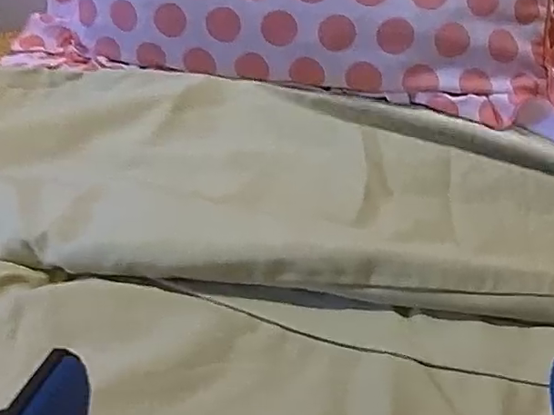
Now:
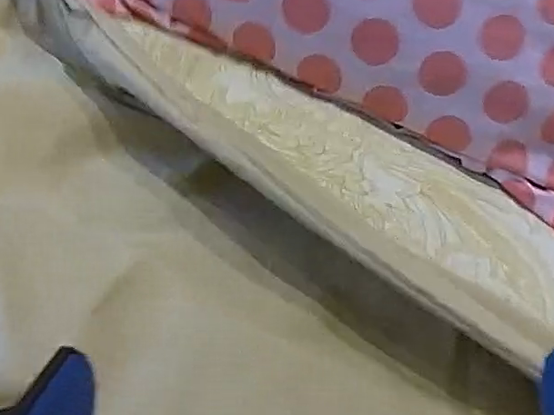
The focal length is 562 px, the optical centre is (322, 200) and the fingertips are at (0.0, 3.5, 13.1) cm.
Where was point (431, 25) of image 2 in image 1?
[314, 1]
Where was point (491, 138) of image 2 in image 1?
[397, 68]
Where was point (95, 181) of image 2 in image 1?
[89, 151]
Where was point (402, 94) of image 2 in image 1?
[315, 60]
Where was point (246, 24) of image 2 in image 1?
[188, 51]
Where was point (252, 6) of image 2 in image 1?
[187, 36]
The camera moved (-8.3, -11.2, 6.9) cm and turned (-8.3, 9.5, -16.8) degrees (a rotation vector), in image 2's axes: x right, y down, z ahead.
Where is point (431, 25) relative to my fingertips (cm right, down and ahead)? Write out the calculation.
In image 1: (314, 1)
Lens distortion: small
With the camera's turn undone = (314, 1) rotated by (8.3, -9.5, 16.8) degrees = (293, -105)
Parallax in x = 293 - 431 = -138 px
Pixels from centre = 293 - 322 = -29 px
Depth = (focal length · move right - pixels from centre · move ahead) / parallax = (562 · (-8.3) - (-29) · 6.9) / (-138) = (-4664.6 - (-200.1)) / (-138) = -4464.5 / (-138) = 32.4 cm
Right of the camera ≈ 6.6 cm
Down from the camera ≈ -10.5 cm
From the fingertips = (right, down, depth) - fingertips = (6.6, -10.5, 32.4) - (0.0, 3.5, 13.1) = (6.6, -14.0, 19.3) cm
Between the fingers? no
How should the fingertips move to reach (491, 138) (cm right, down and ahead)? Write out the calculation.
In image 1: (397, 68)
Lens distortion: small
With the camera's turn undone = (397, 68) rotated by (8.3, -9.5, 16.8) degrees = (354, -3)
Parallax in y = -3 - 138 = -141 px
Pixels from centre = -3 - 200 = -203 px
Depth = (focal length · move down - pixels from centre · move ahead) / parallax = (562 · (-11.2) - (-203) · 6.9) / (-141) = (-6294.4 - (-1400.7)) / (-141) = -4893.7 / (-141) = 34.7 cm
Right of the camera ≈ 10.9 cm
Down from the camera ≈ -4.0 cm
From the fingertips = (right, down, depth) - fingertips = (10.9, -4.0, 34.7) - (0.0, 3.5, 13.1) = (10.9, -7.5, 21.6) cm
Between the fingers? no
